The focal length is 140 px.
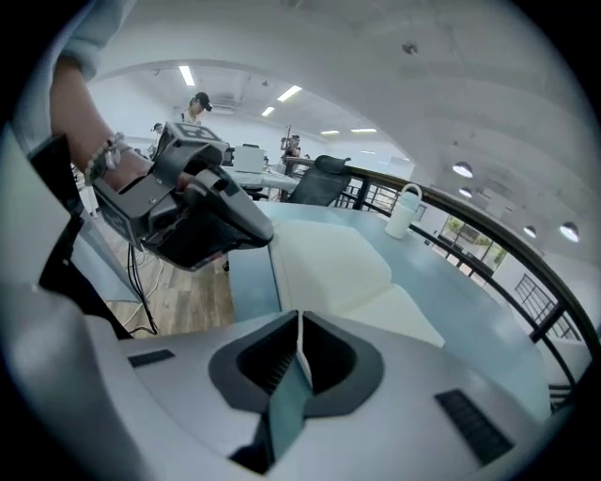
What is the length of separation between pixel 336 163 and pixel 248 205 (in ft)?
3.483

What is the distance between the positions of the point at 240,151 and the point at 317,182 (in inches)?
33.16

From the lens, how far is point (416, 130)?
2614 millimetres

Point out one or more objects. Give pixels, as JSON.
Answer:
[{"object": "black railing", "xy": [526, 281]}]

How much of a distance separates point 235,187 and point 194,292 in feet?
3.702

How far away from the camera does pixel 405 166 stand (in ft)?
13.108

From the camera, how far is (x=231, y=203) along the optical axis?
12.8 centimetres

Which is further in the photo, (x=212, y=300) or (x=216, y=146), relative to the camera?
(x=212, y=300)

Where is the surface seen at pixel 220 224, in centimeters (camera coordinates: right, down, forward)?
(-9.1, -1.7, 14.0)

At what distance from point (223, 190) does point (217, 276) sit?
117.8 centimetres

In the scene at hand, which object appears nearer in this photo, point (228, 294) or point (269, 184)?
point (228, 294)

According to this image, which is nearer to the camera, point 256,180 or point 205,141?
point 205,141

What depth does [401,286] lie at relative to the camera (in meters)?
0.252

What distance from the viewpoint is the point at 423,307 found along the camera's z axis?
0.671 feet

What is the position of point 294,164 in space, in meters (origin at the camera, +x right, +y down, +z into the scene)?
(-0.147, -1.174, 2.030)

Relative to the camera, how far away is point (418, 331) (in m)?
0.149

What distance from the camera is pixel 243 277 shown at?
0.195 metres

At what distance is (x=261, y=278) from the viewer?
20.2cm
